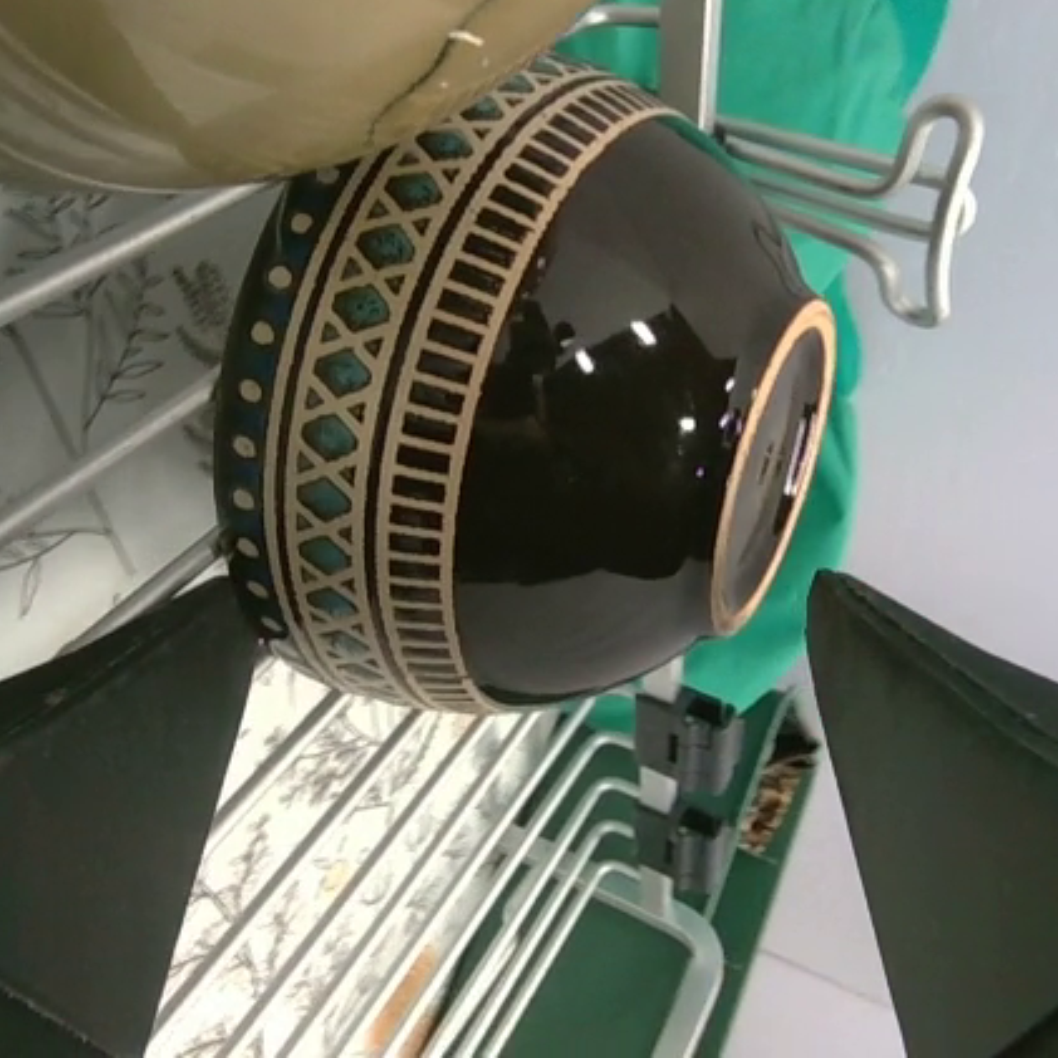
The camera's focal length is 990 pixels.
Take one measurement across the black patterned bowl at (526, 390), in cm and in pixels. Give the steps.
Real size ≈ 8.5 cm
Opposite edges: (231, 542), (794, 269)
Size in pixels = √((794 − 231)² + (542 − 269)²) = 626 px
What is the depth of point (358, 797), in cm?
27.1
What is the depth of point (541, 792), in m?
0.398
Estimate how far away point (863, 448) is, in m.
0.463
